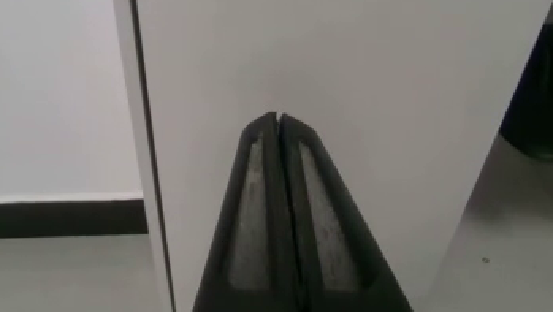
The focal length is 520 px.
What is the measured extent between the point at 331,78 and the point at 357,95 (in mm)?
24

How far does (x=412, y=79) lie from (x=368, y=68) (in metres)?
0.033

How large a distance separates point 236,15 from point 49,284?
0.625 metres

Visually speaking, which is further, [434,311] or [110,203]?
[110,203]

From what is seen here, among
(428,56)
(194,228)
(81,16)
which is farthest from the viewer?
(81,16)

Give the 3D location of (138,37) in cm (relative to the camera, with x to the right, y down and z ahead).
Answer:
(-8.0, -6.8, 29.4)

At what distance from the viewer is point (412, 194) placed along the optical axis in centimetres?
42.1

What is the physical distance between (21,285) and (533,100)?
0.712 metres

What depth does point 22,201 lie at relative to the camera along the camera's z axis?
772 millimetres

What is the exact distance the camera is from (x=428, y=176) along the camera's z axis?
1.345 feet

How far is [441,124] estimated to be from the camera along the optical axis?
377 millimetres

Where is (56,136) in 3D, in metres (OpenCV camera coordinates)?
(-0.307, -0.027, 0.704)

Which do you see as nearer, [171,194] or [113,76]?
[171,194]

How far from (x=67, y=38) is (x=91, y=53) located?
0.105ft

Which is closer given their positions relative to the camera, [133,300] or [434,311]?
[434,311]

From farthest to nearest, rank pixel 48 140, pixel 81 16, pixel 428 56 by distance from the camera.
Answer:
pixel 48 140, pixel 81 16, pixel 428 56

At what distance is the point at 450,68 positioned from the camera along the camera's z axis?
0.346 meters

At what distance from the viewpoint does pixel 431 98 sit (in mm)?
360

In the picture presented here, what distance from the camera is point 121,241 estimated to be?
2.710ft

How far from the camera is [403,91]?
1.154 feet

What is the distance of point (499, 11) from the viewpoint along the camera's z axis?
1.061 feet

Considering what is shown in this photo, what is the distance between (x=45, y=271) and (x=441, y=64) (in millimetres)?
675

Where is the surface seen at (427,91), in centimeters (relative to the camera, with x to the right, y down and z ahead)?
(9.9, -4.3, 35.5)
